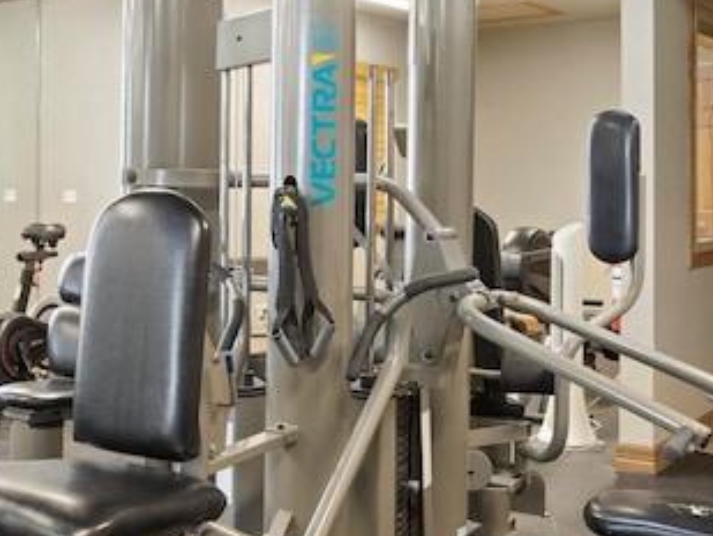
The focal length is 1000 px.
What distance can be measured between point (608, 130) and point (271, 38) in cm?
87

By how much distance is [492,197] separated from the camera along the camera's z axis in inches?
357

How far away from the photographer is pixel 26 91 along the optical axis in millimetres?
7159

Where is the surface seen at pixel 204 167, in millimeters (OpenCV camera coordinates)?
(-478, -315, 3099)

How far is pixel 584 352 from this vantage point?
3.34m

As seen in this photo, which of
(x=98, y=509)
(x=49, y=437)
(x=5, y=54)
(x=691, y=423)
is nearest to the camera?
(x=98, y=509)

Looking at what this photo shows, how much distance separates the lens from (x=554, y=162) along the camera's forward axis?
873 cm

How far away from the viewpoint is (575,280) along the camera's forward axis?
5301 mm

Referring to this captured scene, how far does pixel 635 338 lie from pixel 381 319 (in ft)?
7.97

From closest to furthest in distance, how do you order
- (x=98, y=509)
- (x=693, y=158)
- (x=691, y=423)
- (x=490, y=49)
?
(x=98, y=509) → (x=691, y=423) → (x=693, y=158) → (x=490, y=49)

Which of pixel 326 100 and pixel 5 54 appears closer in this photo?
pixel 326 100

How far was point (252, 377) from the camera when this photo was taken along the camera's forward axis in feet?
9.91

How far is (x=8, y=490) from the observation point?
1638mm

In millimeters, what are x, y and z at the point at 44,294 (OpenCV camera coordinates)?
(-2256, 196, 7096)

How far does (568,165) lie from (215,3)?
5983 mm

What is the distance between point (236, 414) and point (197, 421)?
111cm

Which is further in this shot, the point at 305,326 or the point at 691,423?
the point at 305,326

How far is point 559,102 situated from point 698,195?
3.60 meters

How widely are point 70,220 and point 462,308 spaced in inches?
200

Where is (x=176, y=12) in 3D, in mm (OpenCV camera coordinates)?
(-544, -772, 2953)

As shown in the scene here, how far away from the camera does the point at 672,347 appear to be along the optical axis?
16.2 feet

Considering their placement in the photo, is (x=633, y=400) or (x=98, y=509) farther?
(x=633, y=400)

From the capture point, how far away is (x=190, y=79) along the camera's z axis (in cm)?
300
